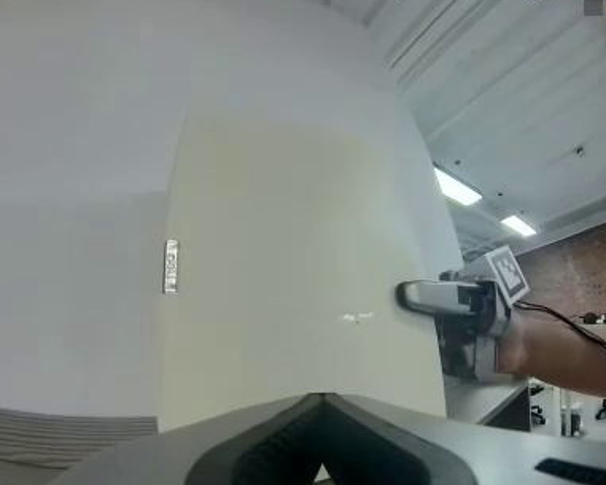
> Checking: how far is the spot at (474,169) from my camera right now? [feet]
7.6 ft.
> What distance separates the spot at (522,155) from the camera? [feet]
6.6 ft.
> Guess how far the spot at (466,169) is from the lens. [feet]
7.6 ft.
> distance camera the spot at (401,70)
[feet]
4.5 ft.
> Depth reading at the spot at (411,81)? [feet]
4.7 ft.
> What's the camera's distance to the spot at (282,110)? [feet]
1.5 ft.
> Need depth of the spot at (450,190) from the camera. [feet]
6.2 ft.
